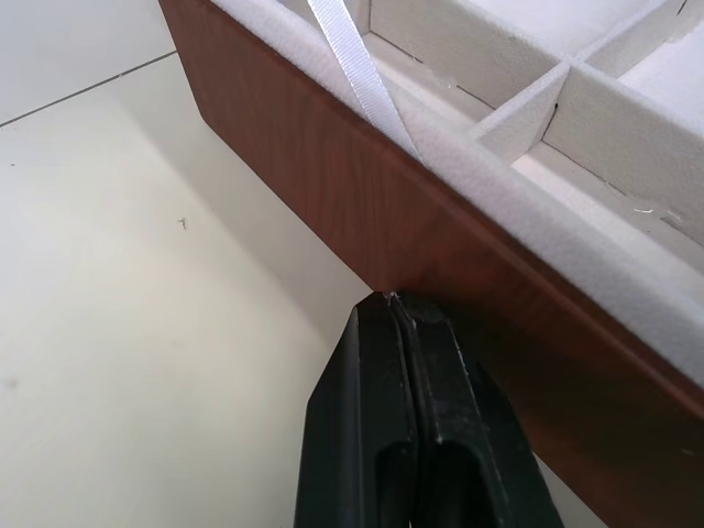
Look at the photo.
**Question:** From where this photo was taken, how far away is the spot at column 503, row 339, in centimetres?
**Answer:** 7.4 centimetres

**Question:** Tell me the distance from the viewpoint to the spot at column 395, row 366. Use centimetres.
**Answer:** 6.5 centimetres

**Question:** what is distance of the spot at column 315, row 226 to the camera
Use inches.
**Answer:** 4.7 inches

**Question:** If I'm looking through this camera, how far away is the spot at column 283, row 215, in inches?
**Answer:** 5.1 inches

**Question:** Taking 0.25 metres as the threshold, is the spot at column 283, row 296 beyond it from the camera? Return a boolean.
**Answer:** False

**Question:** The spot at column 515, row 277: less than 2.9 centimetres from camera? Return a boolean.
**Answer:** False

